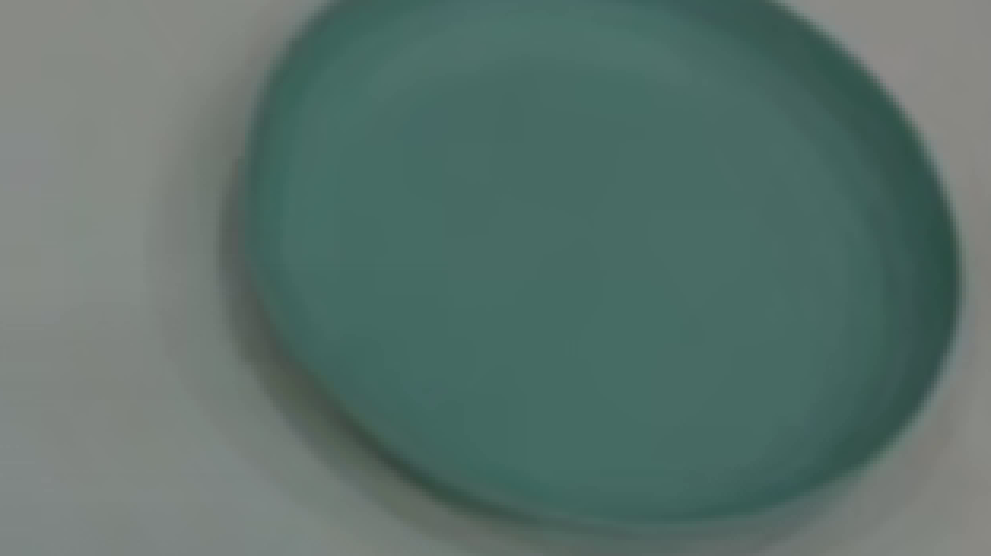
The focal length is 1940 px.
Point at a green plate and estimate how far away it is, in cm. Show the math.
Location: (601, 236)
Edges: (246, 233), (954, 233)
Size in pixels = 954 − 246 = 708 px
True size ≈ 19.6 cm
Depth = focal length × true size / size in pixels = 1940 × 19.6 / 708 = 53.7 cm
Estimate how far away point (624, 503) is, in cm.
50.1
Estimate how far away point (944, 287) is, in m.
0.530
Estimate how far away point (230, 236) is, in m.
0.529
